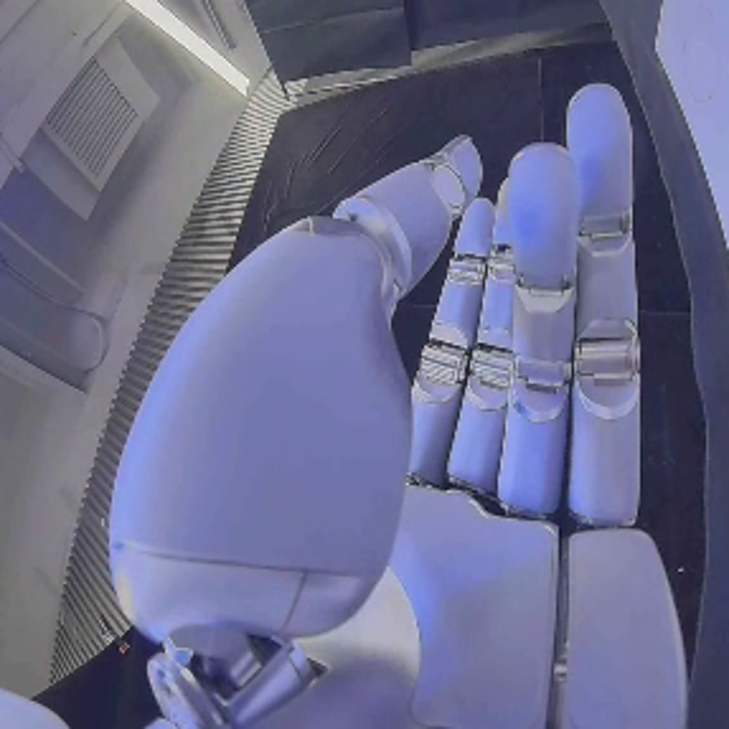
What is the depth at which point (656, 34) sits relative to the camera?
0.19 metres

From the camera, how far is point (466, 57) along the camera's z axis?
3.217 ft

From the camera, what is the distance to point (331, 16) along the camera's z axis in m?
0.96

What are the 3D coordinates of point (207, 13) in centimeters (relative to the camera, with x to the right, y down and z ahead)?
(-104.1, -172.6, 158.2)

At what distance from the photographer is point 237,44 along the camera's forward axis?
174.3 centimetres

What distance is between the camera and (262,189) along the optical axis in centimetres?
120.1

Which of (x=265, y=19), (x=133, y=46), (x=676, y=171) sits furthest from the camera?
(x=133, y=46)

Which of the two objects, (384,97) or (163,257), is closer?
(384,97)

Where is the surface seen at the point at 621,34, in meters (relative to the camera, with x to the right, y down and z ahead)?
(0.327, -0.316, 0.274)

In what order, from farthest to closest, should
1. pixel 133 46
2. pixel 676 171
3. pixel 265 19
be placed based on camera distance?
pixel 133 46, pixel 265 19, pixel 676 171

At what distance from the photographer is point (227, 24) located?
162.6 cm

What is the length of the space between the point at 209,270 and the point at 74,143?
98.3cm

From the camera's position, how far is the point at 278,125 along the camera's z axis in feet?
4.27

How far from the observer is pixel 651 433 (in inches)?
22.29

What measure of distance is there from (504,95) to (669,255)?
619 mm

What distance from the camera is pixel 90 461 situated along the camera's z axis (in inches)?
50.71

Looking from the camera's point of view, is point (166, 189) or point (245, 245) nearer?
point (245, 245)

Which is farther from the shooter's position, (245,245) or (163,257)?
(163,257)

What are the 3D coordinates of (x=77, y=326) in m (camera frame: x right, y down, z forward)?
(-1.324, -0.080, 1.285)

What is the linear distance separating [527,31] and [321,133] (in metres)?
0.82

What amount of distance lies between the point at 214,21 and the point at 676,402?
2.67m

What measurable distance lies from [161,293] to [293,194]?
74.8 cm

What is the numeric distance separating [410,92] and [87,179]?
1.58m
